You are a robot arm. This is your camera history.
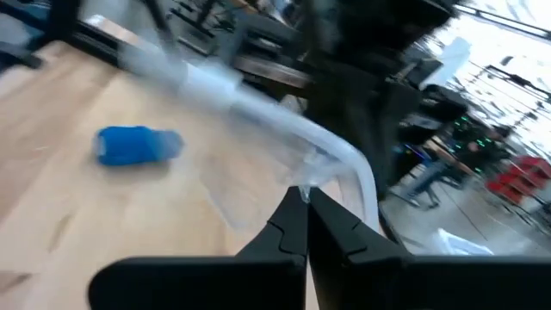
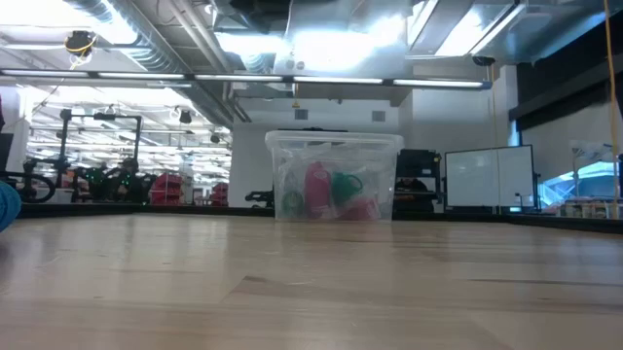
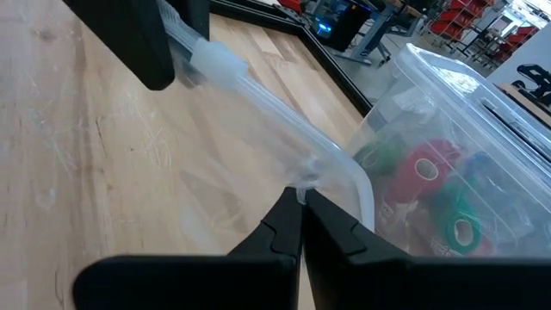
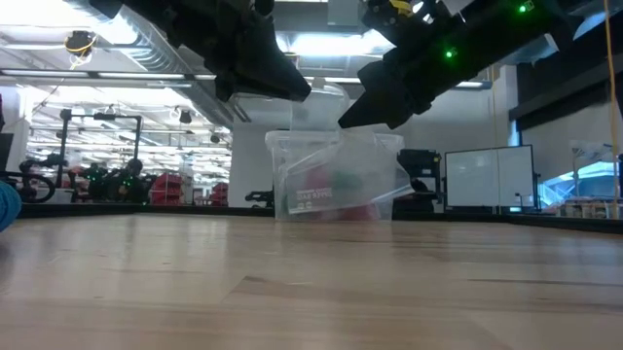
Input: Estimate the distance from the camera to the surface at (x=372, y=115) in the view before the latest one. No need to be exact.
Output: 12 in
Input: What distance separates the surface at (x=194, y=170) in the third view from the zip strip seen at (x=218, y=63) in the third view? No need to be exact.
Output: 7 in
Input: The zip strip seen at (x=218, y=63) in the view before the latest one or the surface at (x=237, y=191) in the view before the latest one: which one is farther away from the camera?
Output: the surface at (x=237, y=191) in the view before the latest one
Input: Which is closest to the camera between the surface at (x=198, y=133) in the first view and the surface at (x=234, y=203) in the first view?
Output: the surface at (x=234, y=203) in the first view
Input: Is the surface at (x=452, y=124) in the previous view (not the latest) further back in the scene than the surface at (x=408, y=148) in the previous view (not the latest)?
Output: no
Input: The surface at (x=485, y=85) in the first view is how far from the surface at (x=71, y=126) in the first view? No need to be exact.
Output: 180 in
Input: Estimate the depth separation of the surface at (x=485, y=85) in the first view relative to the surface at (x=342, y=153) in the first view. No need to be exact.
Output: 139 in
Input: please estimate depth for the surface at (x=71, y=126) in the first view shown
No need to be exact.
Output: 14 in
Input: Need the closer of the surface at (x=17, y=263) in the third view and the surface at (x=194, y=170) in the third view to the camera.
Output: the surface at (x=17, y=263) in the third view
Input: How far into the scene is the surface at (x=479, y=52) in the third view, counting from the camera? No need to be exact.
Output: 150 in
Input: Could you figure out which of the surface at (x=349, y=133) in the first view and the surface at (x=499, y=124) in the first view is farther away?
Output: the surface at (x=499, y=124) in the first view
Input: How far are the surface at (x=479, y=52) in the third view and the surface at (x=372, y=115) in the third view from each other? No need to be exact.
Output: 183 in
